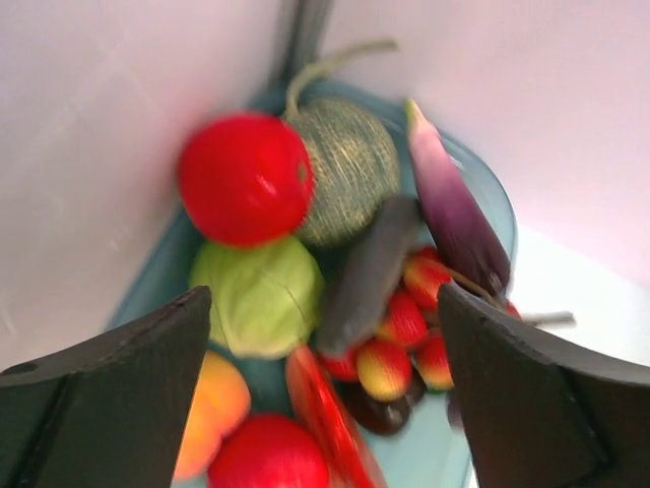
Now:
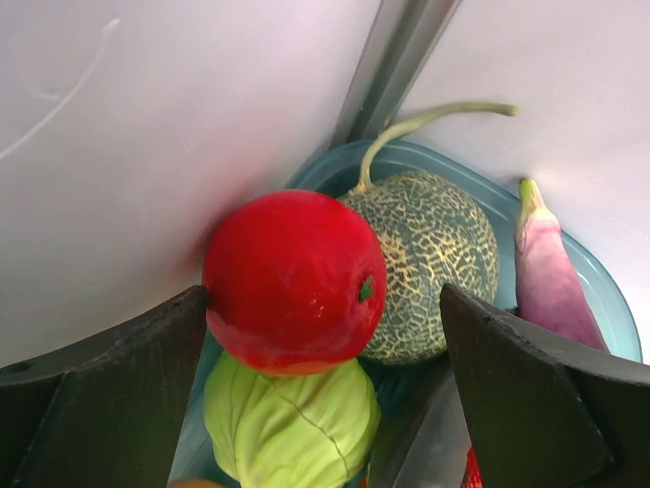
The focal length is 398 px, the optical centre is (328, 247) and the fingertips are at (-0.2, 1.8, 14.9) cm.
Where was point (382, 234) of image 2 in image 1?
[305, 144]
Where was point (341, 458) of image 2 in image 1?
[297, 306]
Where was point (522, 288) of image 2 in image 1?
[419, 182]
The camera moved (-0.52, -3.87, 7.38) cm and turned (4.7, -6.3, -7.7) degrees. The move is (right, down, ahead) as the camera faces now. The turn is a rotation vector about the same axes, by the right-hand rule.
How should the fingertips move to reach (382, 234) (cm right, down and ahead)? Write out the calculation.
In image 1: (305, 144)
Lens distortion: small
Corrected for the turn = (305, 144) rotated by (-4.7, 6.3, 7.7) degrees = (360, 179)
Shift in y = 179 - 234 = -55 px
Pixels from centre = 179 - 247 = -68 px
Depth = (focal length * move down - pixels from centre * move ahead) / shift = (398 * (-3.87) - (-68) * 7.38) / (-55) = (-1540.26 - (-501.84)) / (-55) = -1038.42 / (-55) = 18.9 cm
Right of the camera = (x - centre x) * depth / focal length = (382 - 328) * 18.9 / 398 = 2.6 cm
Down from the camera = (y - centre y) * depth / focal length = (234 - 247) * 18.9 / 398 = -0.6 cm
From the fingertips = (right, down, depth) - fingertips = (2.6, -0.6, 18.9) - (-0.2, 1.8, 14.9) = (2.8, -2.4, 4.0) cm
Between the fingers? no
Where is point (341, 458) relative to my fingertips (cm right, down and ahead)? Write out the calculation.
In image 1: (297, 306)
Lens distortion: small
Corrected for the turn = (297, 306) rotated by (-4.7, 6.3, 7.7) degrees = (331, 338)
Shift in y = 338 - 458 = -120 px
Pixels from centre = 338 - 247 = 91 px
Depth = (focal length * move down - pixels from centre * move ahead) / shift = (398 * (-3.87) - 91 * 7.38) / (-120) = (-1540.26 - 671.58) / (-120) = -2211.84 / (-120) = 18.4 cm
Right of the camera = (x - centre x) * depth / focal length = (341 - 328) * 18.4 / 398 = 0.6 cm
Down from the camera = (y - centre y) * depth / focal length = (458 - 247) * 18.4 / 398 = 9.8 cm
From the fingertips = (right, down, depth) - fingertips = (0.6, 9.8, 18.4) - (-0.2, 1.8, 14.9) = (0.8, 8.0, 3.5) cm
Between the fingers? no
